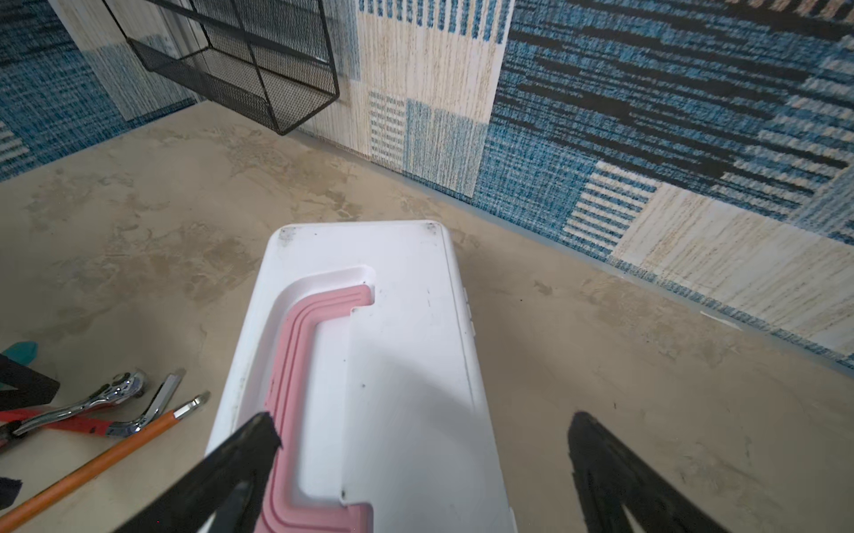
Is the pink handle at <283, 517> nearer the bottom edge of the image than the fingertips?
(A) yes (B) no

(A) yes

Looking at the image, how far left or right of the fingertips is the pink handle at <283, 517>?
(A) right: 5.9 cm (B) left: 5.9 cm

(B) left: 5.9 cm

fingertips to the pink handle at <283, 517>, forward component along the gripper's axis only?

0.8 cm

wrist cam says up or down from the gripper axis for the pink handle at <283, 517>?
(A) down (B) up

(A) down

